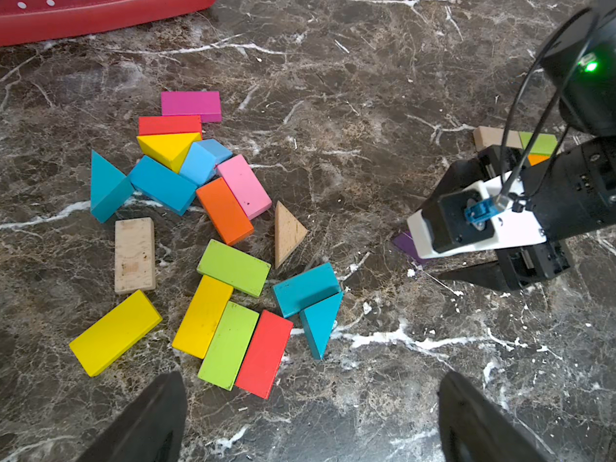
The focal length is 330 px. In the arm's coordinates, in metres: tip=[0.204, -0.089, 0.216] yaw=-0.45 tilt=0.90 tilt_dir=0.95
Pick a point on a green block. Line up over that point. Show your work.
Green block: at (219, 370)
Going straight down, the gripper lands at: (260, 370)
Error right in the image ≈ -0.032 m
Error up in the image ≈ 0.000 m
Image right, in the arm's axes = (cos(yaw), sin(yaw)) = (cos(-0.45), sin(-0.45)) = (0.900, -0.435)
Image up, in the arm's axes = (-sin(yaw), cos(yaw)) = (0.435, 0.900)
Move = error right · image right + error up · image up = -0.032 · (0.900, -0.435) + 0.000 · (0.435, 0.900) = (-0.029, 0.014) m
New position = tip + move = (0.204, -0.089) + (-0.029, 0.014) = (0.175, -0.075) m
Length of the move = √((-0.029)² + 0.014²) = 0.032 m
Lined up already (within 0.02 m)? 0.032 ≥ 0.02, so no
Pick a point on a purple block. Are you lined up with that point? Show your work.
Purple block: at (180, 102)
Going straight down, the gripper lands at: (260, 370)
Error right in the image ≈ -0.097 m
Error up in the image ≈ 0.242 m
Image right, in the arm's axes = (cos(yaw), sin(yaw)) = (cos(-0.45), sin(-0.45)) = (0.900, -0.435)
Image up, in the arm's axes = (-sin(yaw), cos(yaw)) = (0.435, 0.900)
Move = error right · image right + error up · image up = -0.097 · (0.900, -0.435) + 0.242 · (0.435, 0.900) = (0.018, 0.260) m
New position = tip + move = (0.204, -0.089) + (0.018, 0.260) = (0.222, 0.171) m
Length of the move = √(0.018² + 0.260²) = 0.261 m
Lined up (within 0.02 m)? 0.261 ≥ 0.02, so no
